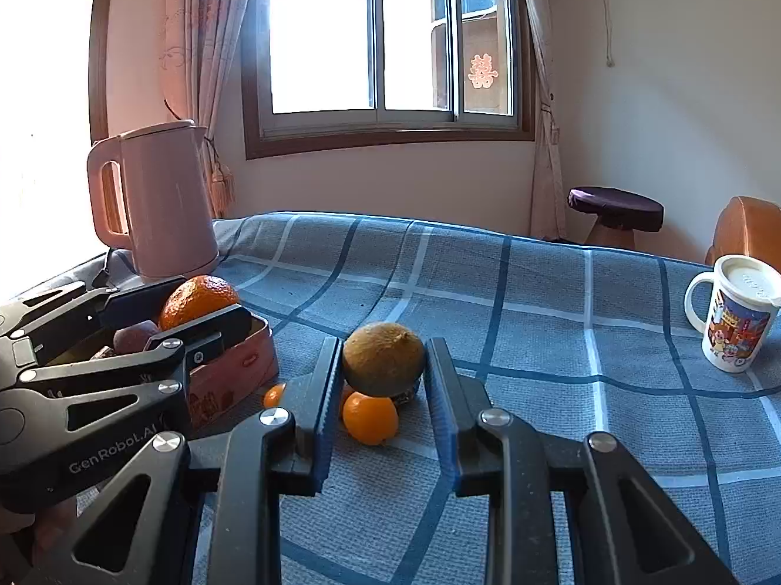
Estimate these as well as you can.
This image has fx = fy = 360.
Is the small brown fruit at pixel (384, 358) too wide to fit in a gripper that opens to 4.2 cm? Answer yes or no. Answer: no
Which way, left or right, should the pink kettle be dragged across the image to reach the small brown fruit at pixel (384, 358)? Answer: right
vertically in the picture, does the small brown fruit at pixel (384, 358) go down or up to reach the pink kettle? Answer: up
The small brown fruit at pixel (384, 358) is where the pink kettle needs to go. Does it have to move closer to the camera or farther from the camera? Answer: closer
